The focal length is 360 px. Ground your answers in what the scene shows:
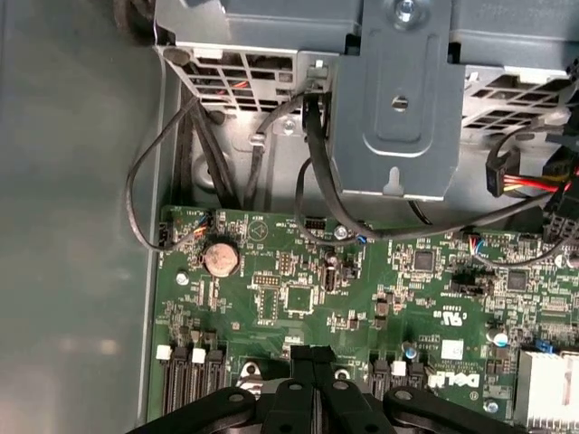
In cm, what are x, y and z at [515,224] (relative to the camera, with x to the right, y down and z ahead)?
(14.7, 0.2, 23.1)

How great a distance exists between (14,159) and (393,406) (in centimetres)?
13.3

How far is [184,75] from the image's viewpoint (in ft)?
0.57

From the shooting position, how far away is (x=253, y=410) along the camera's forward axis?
10.2 centimetres

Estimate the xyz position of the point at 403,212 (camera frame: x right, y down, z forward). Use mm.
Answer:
(74, -6, 230)

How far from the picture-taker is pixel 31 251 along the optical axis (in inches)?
4.55

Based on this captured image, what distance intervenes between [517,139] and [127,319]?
260 mm

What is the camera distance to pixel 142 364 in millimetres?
214

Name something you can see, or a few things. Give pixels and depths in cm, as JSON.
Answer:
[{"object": "grey drive cage", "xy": [393, 108], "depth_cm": 13.6}]

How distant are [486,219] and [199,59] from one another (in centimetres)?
17.4

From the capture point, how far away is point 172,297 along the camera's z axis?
0.723 feet

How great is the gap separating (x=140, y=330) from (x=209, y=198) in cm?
9.1

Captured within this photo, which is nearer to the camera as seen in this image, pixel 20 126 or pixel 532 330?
pixel 20 126

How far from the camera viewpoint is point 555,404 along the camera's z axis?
0.681 ft

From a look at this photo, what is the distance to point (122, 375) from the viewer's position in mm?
190

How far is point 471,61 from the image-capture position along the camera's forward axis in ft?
0.45

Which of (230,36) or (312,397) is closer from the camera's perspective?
(312,397)
